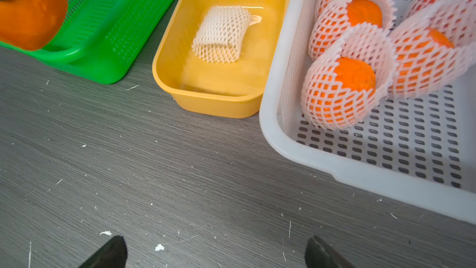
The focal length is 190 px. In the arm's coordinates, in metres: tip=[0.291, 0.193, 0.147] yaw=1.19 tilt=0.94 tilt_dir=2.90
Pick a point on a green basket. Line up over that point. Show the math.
Green basket: at (119, 0)
Spot straight below the gripper: (239, 240)
Offset right in the picture ≈ -0.142 m
Offset up in the picture ≈ 0.268 m
Picture right, in the arm's axes = (cos(yaw), sin(yaw)) = (cos(1.19), sin(1.19)) = (0.372, 0.928)
Picture up, in the arm's axes = (-sin(yaw), cos(yaw)) = (-0.928, 0.372)
Move = offset right × picture right + offset up × picture up = -0.142 × (0.372, 0.928) + 0.268 × (-0.928, 0.372) = (-0.302, -0.032) m
Target = tip + move = (0.291, 0.193) + (-0.302, -0.032) = (-0.011, 0.161) m
Length of the move = √((-0.302)² + (-0.032)²) = 0.304 m
Lined up before moving (within 0.02 m)? 0.304 ≥ 0.02, so no
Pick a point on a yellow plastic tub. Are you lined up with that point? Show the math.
Yellow plastic tub: at (223, 86)
Spot straight below the gripper: (239, 240)
Offset right in the picture ≈ -0.015 m
Offset up in the picture ≈ 0.197 m
Picture right, in the arm's axes = (cos(yaw), sin(yaw)) = (cos(1.19), sin(1.19)) = (0.372, 0.928)
Picture up, in the arm's axes = (-sin(yaw), cos(yaw)) = (-0.928, 0.372)
Move = offset right × picture right + offset up × picture up = -0.015 × (0.372, 0.928) + 0.197 × (-0.928, 0.372) = (-0.188, 0.059) m
Target = tip + move = (0.291, 0.193) + (-0.188, 0.059) = (0.103, 0.252) m
Length of the move = √((-0.188)² + 0.059²) = 0.197 m
Lined up (within 0.02 m)? 0.197 ≥ 0.02, so no
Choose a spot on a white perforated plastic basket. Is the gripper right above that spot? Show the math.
White perforated plastic basket: at (418, 154)
Spot straight below the gripper: (239, 240)
Offset right in the picture ≈ 0.207 m
Offset up in the picture ≈ 0.084 m
Picture right, in the arm's axes = (cos(yaw), sin(yaw)) = (cos(1.19), sin(1.19)) = (0.372, 0.928)
Picture up, in the arm's axes = (-sin(yaw), cos(yaw)) = (-0.928, 0.372)
Move = offset right × picture right + offset up × picture up = 0.207 × (0.372, 0.928) + 0.084 × (-0.928, 0.372) = (-0.001, 0.223) m
Target = tip + move = (0.291, 0.193) + (-0.001, 0.223) = (0.290, 0.416) m
Length of the move = √((-0.001)² + 0.223²) = 0.223 m
Lined up (within 0.02 m)? 0.223 ≥ 0.02, so no
